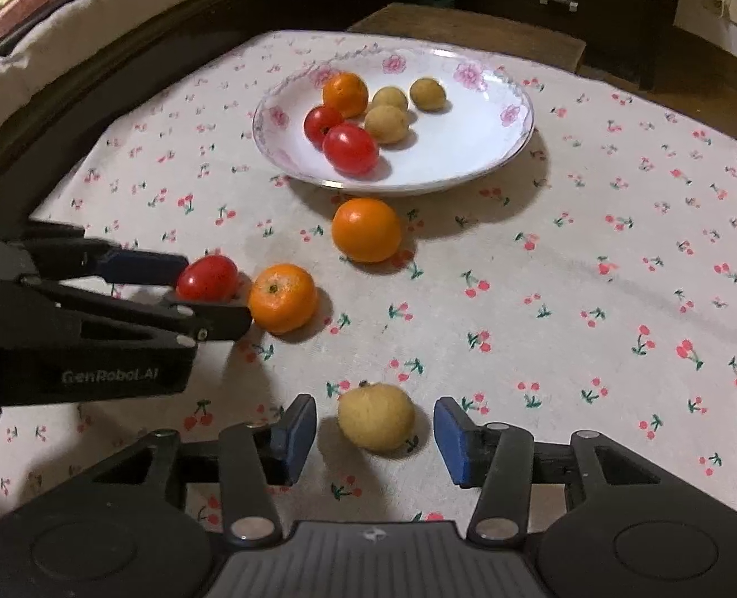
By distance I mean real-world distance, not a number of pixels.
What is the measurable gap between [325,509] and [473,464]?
0.290ft

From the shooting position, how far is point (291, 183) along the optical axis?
10.38 inches

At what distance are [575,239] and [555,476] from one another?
171mm

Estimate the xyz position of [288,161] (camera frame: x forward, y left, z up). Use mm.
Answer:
(242, 49, 84)

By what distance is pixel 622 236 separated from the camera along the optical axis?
0.214 meters

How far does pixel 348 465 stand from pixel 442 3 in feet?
3.424

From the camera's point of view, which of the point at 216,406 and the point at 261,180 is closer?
the point at 216,406

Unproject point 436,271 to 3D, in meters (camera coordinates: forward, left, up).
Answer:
(0.215, -0.036, 0.014)

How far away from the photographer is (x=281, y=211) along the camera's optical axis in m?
0.250

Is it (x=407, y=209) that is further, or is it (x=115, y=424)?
(x=407, y=209)

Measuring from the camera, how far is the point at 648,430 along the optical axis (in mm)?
154

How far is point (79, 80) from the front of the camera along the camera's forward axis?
0.962 ft

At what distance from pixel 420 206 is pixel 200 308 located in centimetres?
13.7

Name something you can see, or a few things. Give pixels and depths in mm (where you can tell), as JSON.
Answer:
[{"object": "bed", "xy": [36, 22]}, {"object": "tan longan", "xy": [376, 419], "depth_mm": 135}]

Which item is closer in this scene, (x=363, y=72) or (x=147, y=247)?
(x=147, y=247)

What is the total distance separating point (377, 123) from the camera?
253mm

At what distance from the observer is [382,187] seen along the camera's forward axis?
20.4 cm

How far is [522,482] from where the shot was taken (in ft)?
0.229
